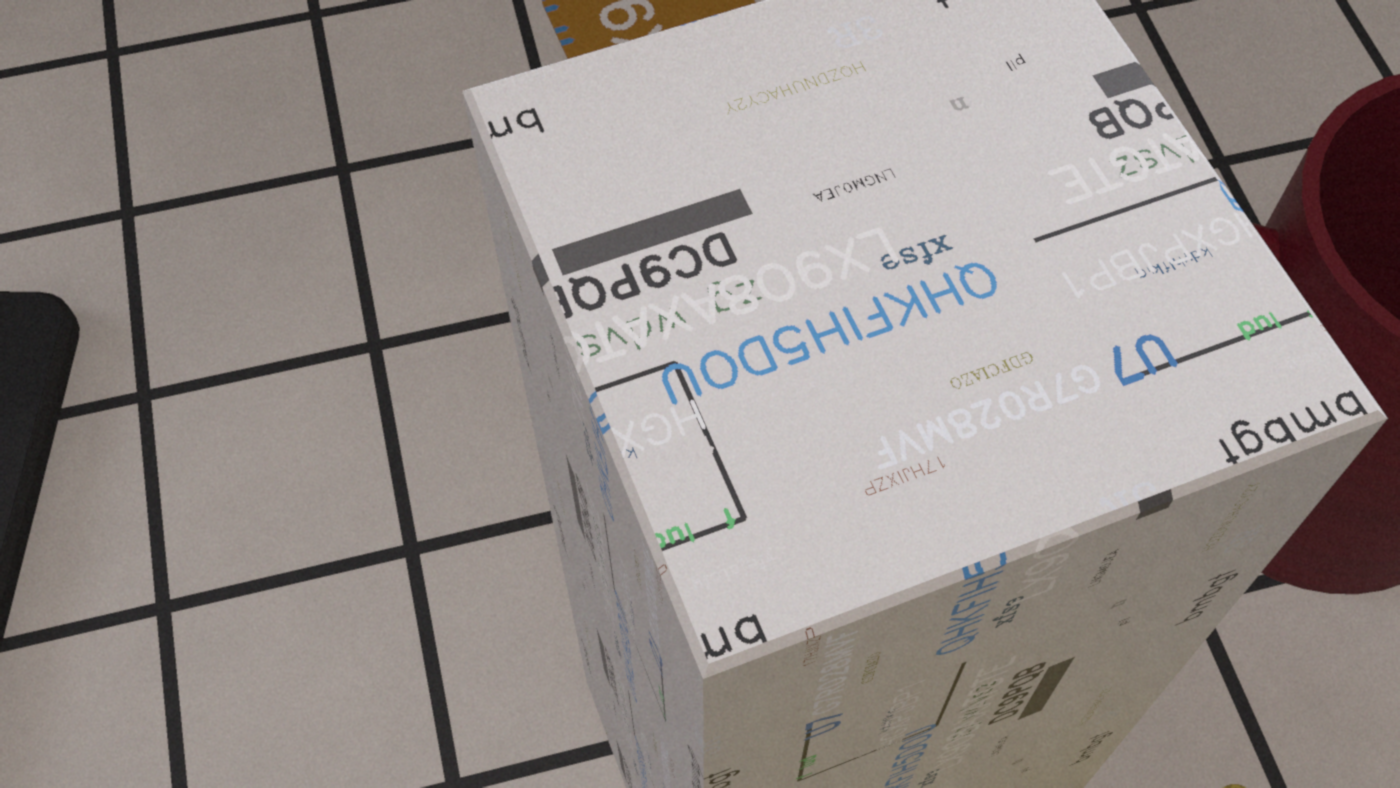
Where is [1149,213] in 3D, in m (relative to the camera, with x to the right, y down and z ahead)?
(0.044, -0.018, 0.148)

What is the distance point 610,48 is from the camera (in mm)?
158

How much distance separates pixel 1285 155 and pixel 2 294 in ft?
1.04

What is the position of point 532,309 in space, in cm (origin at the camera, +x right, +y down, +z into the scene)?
(-1.8, -0.9, 16.2)

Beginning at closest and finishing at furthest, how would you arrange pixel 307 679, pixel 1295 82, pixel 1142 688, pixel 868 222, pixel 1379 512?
pixel 868 222 → pixel 1142 688 → pixel 1379 512 → pixel 307 679 → pixel 1295 82

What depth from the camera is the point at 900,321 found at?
14.2 cm

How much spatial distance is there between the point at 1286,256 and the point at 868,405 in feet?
0.55

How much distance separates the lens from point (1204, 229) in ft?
0.48

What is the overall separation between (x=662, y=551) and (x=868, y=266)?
35 millimetres

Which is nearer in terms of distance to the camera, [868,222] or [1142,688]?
[868,222]

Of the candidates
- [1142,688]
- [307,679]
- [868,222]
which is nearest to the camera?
[868,222]

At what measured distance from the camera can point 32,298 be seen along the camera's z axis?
0.36 meters

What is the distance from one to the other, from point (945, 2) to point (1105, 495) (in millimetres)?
58

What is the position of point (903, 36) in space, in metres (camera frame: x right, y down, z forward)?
(0.021, -0.037, 0.159)

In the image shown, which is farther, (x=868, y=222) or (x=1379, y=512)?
(x=1379, y=512)

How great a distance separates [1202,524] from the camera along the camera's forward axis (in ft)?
0.47

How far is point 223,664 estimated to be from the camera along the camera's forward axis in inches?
12.75

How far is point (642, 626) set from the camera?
6.36 inches

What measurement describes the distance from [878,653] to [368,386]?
23.9 cm

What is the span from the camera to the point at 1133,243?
14.6cm

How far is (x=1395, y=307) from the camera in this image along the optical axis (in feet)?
1.12

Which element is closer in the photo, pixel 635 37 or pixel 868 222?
pixel 868 222

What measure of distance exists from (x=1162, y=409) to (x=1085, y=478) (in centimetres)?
1.0
